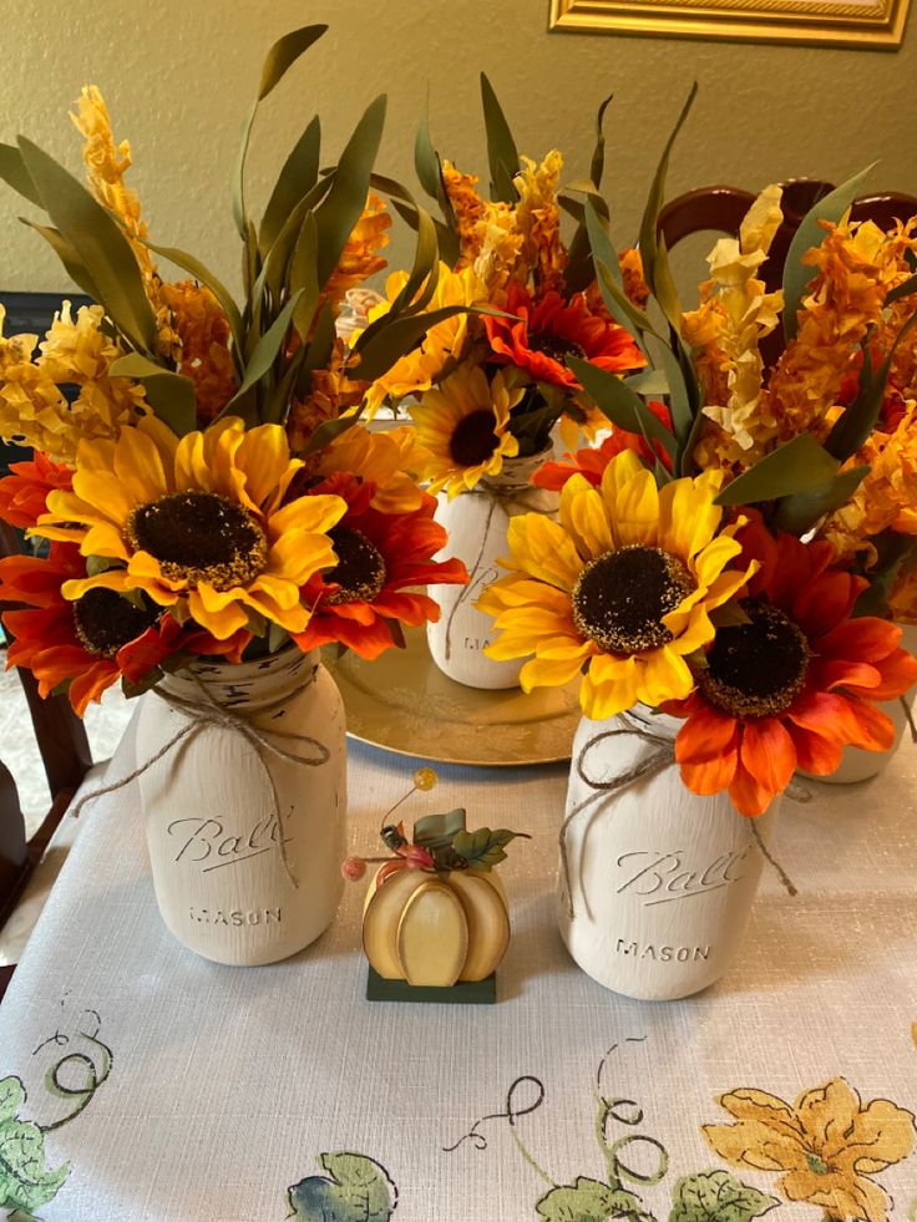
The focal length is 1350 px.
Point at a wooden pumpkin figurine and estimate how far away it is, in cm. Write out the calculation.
Pixel: (436, 903)
Opposite edges: (426, 988), (431, 769)
Size in the image = sqrt((431 - 426)**2 + (988 - 769)**2) = 219 px
Real size ~ 10.0 cm
Depth = focal length * real size / size in the image = 1350 * 10.0 / 219 = 61.6 cm
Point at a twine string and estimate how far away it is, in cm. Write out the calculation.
Pixel: (233, 725)
Opposite edges: (84, 795), (328, 760)
Size in the image = sqrt((328 - 84)**2 + (795 - 760)**2) = 246 px
Real size ~ 10.6 cm
Depth = focal length * real size / size in the image = 1350 * 10.6 / 246 = 58.2 cm
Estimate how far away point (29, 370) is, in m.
0.528
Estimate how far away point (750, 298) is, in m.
0.519
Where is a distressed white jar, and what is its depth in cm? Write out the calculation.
Pixel: (237, 809)
Opposite edges: (242, 963), (249, 662)
Size in the image = sqrt((249 - 242)**2 + (963 - 662)**2) = 301 px
Real size ~ 13.6 cm
Depth = focal length * real size / size in the image = 1350 * 13.6 / 301 = 61.0 cm
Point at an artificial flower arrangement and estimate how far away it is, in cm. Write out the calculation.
Pixel: (502, 318)
Opposite edges: (472, 486), (487, 82)
Size in the image = sqrt((487 - 472)**2 + (486 - 82)**2) = 404 px
Real size ~ 22.6 cm
Depth = focal length * real size / size in the image = 1350 * 22.6 / 404 = 75.5 cm
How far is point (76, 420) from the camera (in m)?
0.548
